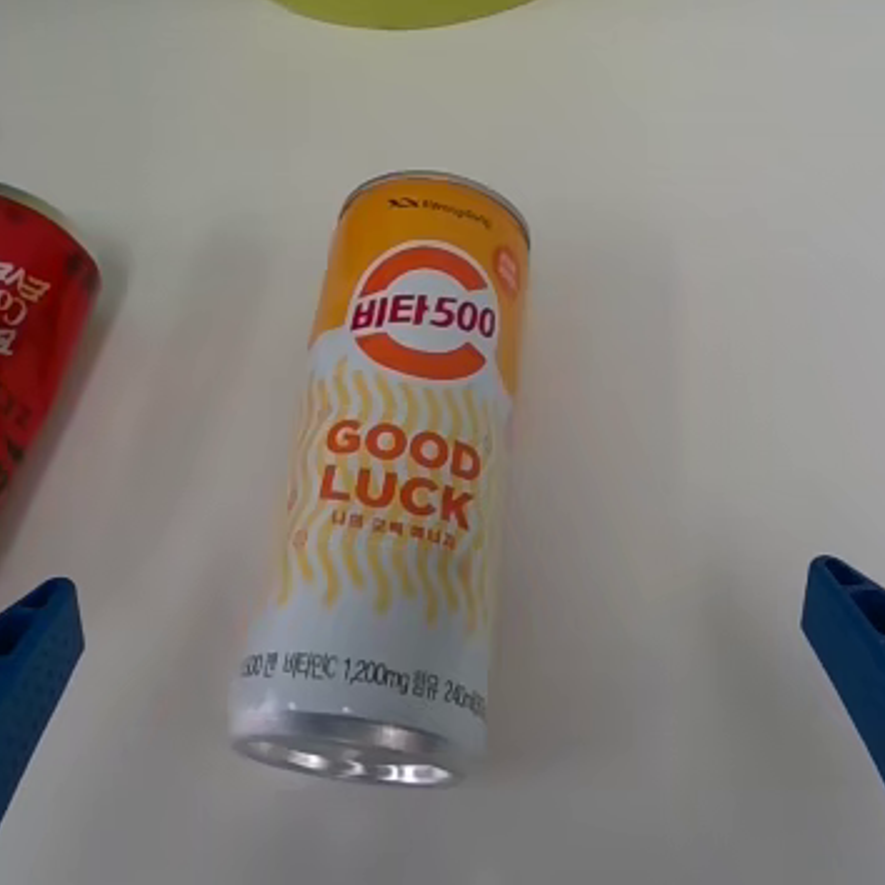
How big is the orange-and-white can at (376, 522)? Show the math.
Real size ≈ 13.8 cm
Edge pixels: (353, 776), (408, 173)
Size in pixels = sqrt((408 - 353)^2 + (776 - 173)^2) = 606 px
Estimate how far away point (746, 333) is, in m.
0.275
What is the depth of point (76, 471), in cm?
26.0
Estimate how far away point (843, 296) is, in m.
0.281
